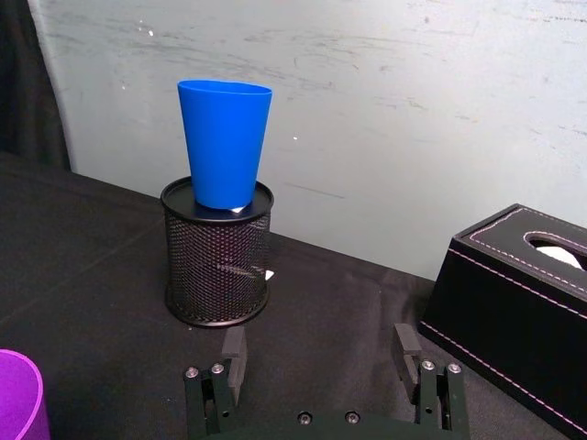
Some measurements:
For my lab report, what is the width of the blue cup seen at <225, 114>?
Somewhere near 4.9 cm.
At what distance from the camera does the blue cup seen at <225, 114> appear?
That's 21.8 cm.
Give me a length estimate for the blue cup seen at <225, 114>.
It's 9.3 cm long.
